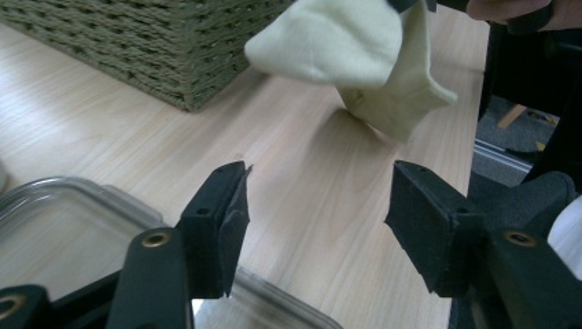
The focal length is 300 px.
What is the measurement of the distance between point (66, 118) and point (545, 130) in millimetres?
1754

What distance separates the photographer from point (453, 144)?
240 millimetres

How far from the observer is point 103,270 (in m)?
0.146

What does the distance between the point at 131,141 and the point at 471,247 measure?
19.9 cm

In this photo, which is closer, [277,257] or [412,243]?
[412,243]

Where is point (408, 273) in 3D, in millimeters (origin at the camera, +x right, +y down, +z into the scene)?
(66, 62, 167)

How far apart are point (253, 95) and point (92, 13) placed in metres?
0.120

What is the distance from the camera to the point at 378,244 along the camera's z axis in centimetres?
17.6

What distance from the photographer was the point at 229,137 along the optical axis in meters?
0.211

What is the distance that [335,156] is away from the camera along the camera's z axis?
21.4 centimetres

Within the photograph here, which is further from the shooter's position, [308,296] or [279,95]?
[279,95]

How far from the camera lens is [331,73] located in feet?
0.413

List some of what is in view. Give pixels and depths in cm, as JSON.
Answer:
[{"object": "pale sock", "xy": [343, 55], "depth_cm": 12.6}]

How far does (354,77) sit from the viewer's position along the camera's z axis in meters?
0.126

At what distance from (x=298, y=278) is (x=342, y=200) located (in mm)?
59

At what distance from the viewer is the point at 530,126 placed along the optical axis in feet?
4.453

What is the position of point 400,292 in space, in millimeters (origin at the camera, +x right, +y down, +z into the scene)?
(59, 69, 160)
